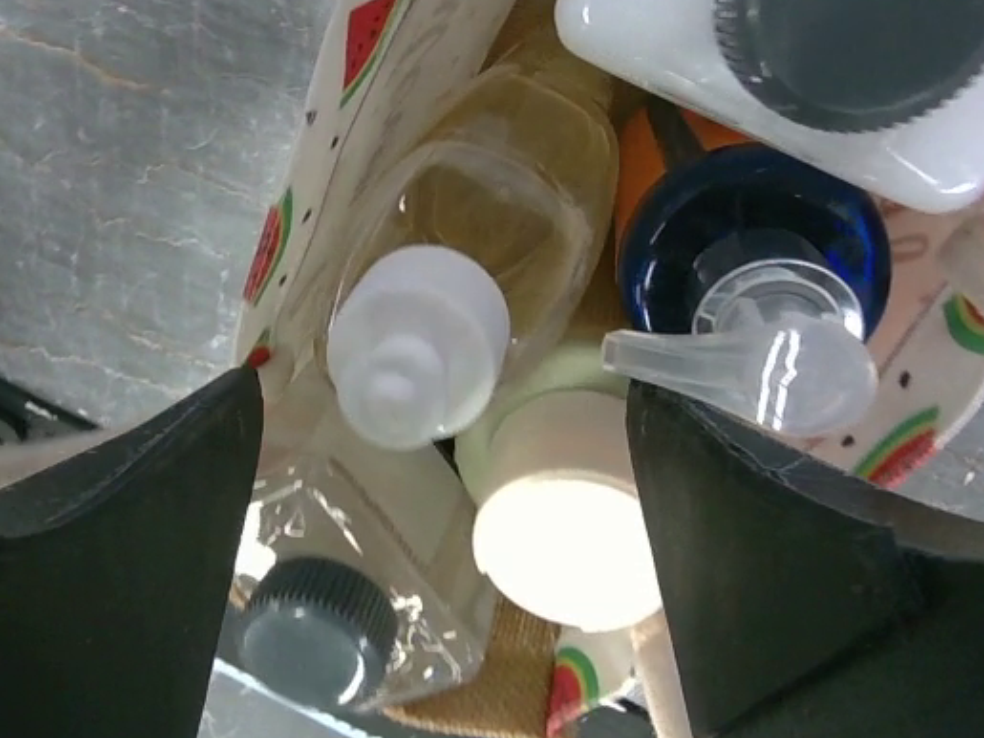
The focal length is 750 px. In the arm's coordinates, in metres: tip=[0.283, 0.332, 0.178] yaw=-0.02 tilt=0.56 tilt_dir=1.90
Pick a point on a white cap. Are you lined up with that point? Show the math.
White cap: pixel (413, 350)
Where the gripper would land: (441, 394)
Error right in the image ≈ 0.001 m
Error up in the image ≈ 0.021 m
Image right, in the arm's axes = (cos(yaw), sin(yaw)) = (cos(-0.02), sin(-0.02)) = (1.000, -0.020)
Image up, in the arm's axes = (-sin(yaw), cos(yaw)) = (0.020, 1.000)
Move = error right * image right + error up * image up = 0.001 * (1.000, -0.020) + 0.021 * (0.020, 1.000) = (0.001, 0.021) m
Goal = tip + move = (0.283, 0.332) + (0.001, 0.021) = (0.284, 0.353) m
Length of the move = sqrt(0.001^2 + 0.021^2) = 0.021 m
Lined up (within 0.02 m)? 0.021 >= 0.02, so no
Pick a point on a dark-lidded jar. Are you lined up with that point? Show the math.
Dark-lidded jar: pixel (318, 624)
Where the gripper would land: (441, 394)
Error right in the image ≈ -0.024 m
Error up in the image ≈ -0.050 m
Image right, in the arm's axes = (cos(yaw), sin(yaw)) = (cos(-0.02), sin(-0.02)) = (1.000, -0.020)
Image up, in the arm's axes = (-sin(yaw), cos(yaw)) = (0.020, 1.000)
Move = error right * image right + error up * image up = -0.024 * (1.000, -0.020) + (-0.050) * (0.020, 1.000) = (-0.025, -0.050) m
Goal = tip + move = (0.283, 0.332) + (-0.025, -0.050) = (0.258, 0.282) m
Length of the move = sqrt((-0.025)^2 + (-0.050)^2) = 0.056 m
Lined up (within 0.02 m)? 0.056 >= 0.02, so no
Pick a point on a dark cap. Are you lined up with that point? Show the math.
Dark cap: pixel (834, 2)
Where the gripper would land: (441, 394)
Error right in the image ≈ 0.056 m
Error up in the image ≈ 0.073 m
Image right, in the arm's axes = (cos(yaw), sin(yaw)) = (cos(-0.02), sin(-0.02)) = (1.000, -0.020)
Image up, in the arm's axes = (-sin(yaw), cos(yaw)) = (0.020, 1.000)
Move = error right * image right + error up * image up = 0.056 * (1.000, -0.020) + 0.073 * (0.020, 1.000) = (0.057, 0.072) m
Goal = tip + move = (0.283, 0.332) + (0.057, 0.072) = (0.340, 0.404) m
Length of the move = sqrt(0.057^2 + 0.072^2) = 0.092 m
Lined up (within 0.02 m)? 0.092 >= 0.02, so no
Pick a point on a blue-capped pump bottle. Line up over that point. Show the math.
Blue-capped pump bottle: pixel (753, 260)
Where the gripper would land: (441, 394)
Error right in the image ≈ 0.056 m
Error up in the image ≈ 0.029 m
Image right, in the arm's axes = (cos(yaw), sin(yaw)) = (cos(-0.02), sin(-0.02)) = (1.000, -0.020)
Image up, in the arm's axes = (-sin(yaw), cos(yaw)) = (0.020, 1.000)
Move = error right * image right + error up * image up = 0.056 * (1.000, -0.020) + 0.029 * (0.020, 1.000) = (0.057, 0.028) m
Goal = tip + move = (0.283, 0.332) + (0.057, 0.028) = (0.340, 0.360) m
Length of the move = sqrt(0.057^2 + 0.028^2) = 0.064 m
Already lined up (within 0.02 m)? 0.064 >= 0.02, so no
